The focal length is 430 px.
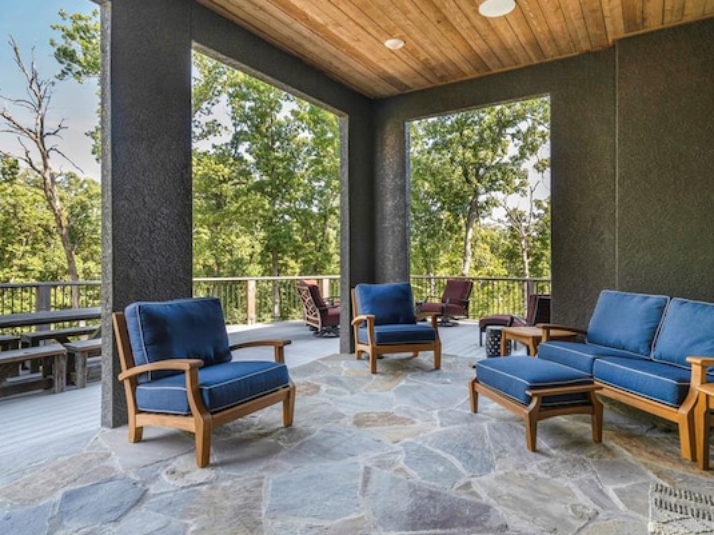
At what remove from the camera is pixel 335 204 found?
1192cm

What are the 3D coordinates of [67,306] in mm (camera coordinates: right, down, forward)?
(-5510, 734, 8228)

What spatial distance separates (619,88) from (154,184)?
13.4 ft

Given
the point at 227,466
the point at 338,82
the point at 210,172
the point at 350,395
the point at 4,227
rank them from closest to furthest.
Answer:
the point at 227,466, the point at 350,395, the point at 338,82, the point at 4,227, the point at 210,172

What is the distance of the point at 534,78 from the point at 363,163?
2147mm

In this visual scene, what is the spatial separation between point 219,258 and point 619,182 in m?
9.68

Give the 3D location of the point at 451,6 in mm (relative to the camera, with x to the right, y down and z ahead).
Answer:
(750, -2066, 3323)

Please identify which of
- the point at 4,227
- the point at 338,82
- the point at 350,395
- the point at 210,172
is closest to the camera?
the point at 350,395

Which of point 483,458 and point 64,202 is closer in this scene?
point 483,458

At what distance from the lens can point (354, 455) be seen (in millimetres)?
2505

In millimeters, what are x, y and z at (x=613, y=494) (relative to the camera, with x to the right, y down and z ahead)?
(1236, 1093, 2049)

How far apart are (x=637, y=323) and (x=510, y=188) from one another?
810cm

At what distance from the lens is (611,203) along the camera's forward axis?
4031 mm

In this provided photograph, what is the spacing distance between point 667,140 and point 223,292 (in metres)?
6.99

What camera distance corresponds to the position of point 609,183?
4040mm

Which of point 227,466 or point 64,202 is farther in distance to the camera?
point 64,202

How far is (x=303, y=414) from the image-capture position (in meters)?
3.19

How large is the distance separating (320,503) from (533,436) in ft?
4.28

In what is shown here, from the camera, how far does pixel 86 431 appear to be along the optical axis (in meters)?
2.92

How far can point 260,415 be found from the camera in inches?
126

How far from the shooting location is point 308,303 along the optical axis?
6593 mm

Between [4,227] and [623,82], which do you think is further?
[4,227]

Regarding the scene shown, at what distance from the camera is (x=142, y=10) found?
9.78ft
